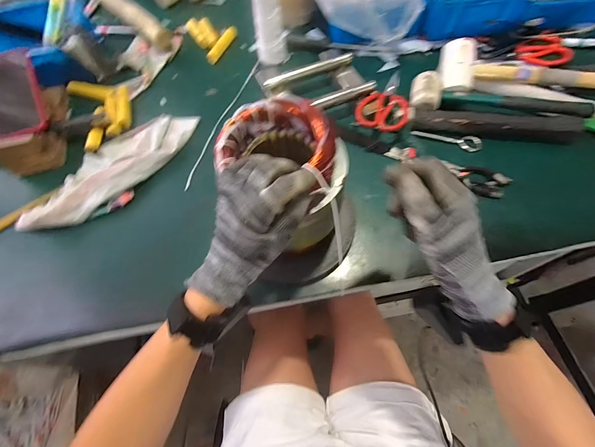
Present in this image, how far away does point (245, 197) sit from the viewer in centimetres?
25.0

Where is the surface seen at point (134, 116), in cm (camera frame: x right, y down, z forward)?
(-31.7, -20.7, 56.3)

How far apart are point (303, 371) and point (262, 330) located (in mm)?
109

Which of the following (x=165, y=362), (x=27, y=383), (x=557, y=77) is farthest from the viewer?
(x=27, y=383)

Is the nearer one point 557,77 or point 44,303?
point 44,303

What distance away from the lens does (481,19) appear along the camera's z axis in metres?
0.568

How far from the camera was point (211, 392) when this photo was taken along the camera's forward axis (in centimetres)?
98.6

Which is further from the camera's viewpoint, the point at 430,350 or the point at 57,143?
the point at 430,350

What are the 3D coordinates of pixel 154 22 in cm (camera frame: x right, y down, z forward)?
(-31.0, -43.2, 62.3)

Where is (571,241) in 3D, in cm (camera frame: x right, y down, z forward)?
(40.1, 2.7, 42.0)

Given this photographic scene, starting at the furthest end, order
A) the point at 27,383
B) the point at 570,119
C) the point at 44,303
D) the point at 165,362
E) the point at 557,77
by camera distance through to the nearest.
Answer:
the point at 27,383
the point at 557,77
the point at 570,119
the point at 44,303
the point at 165,362

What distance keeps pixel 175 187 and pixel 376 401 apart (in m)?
0.494

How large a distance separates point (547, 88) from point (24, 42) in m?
1.182

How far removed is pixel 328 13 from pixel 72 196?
562 mm

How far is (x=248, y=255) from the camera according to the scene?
25.7 centimetres

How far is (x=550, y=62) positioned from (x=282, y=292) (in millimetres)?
683

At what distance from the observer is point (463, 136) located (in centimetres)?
49.7

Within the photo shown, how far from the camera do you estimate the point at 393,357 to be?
51.6 centimetres

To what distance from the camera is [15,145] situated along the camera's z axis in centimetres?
46.1

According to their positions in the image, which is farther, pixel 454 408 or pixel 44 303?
pixel 454 408

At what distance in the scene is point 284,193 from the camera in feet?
0.798

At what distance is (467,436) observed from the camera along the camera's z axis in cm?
85.8

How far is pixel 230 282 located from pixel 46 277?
0.337 metres
